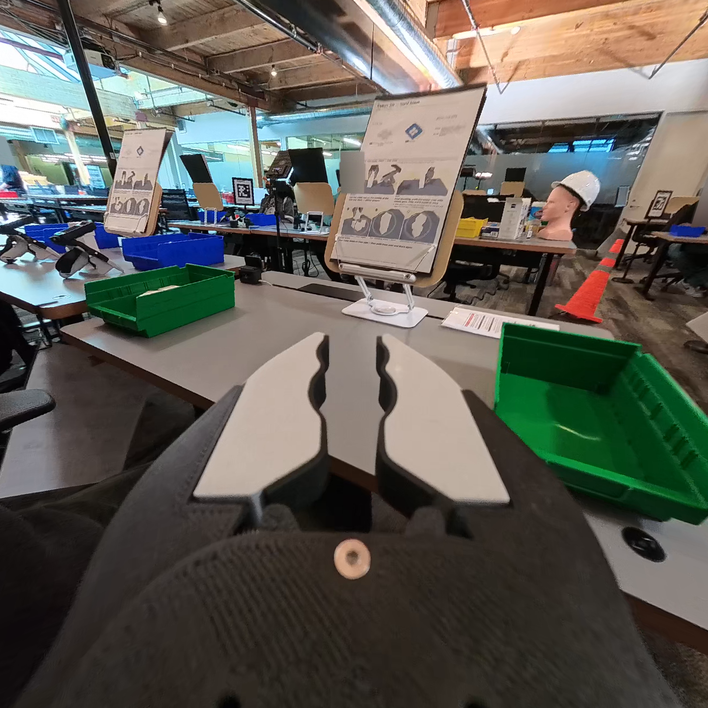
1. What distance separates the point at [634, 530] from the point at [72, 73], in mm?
Approx. 7867 mm
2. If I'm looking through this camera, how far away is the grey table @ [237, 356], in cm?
Approx. 63.5 cm
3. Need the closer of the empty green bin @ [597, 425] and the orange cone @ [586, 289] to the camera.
The empty green bin
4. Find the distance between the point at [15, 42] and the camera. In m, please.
Approx. 4.213 m
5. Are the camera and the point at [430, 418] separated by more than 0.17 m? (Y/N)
N
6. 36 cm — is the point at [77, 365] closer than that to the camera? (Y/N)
N
